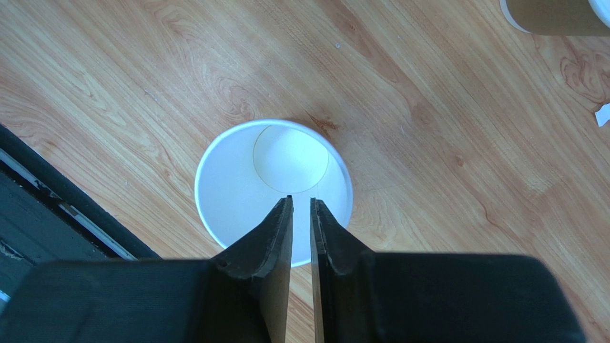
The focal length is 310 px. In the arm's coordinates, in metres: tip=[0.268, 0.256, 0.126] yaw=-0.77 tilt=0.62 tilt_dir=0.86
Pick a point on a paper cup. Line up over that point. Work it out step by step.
Paper cup: pixel (269, 160)
Where the gripper would land: (308, 158)
Offset right in the image ≈ -0.031 m
Offset up in the image ≈ -0.001 m
Image right, in the arm's axes = (cos(yaw), sin(yaw)) = (cos(-0.77), sin(-0.77)) = (0.718, -0.696)
Image up, in the arm's axes = (-sin(yaw), cos(yaw)) = (0.696, 0.718)
Move = offset right × image right + offset up × image up = -0.031 × (0.718, -0.696) + (-0.001) × (0.696, 0.718) = (-0.023, 0.021) m
Goal = tip + move = (0.268, 0.256) + (-0.023, 0.021) = (0.245, 0.277) m
Distance to move = √((-0.023)² + 0.021²) = 0.031 m
Lined up before moving (within 0.02 m)? 0.031 ≥ 0.02, so no
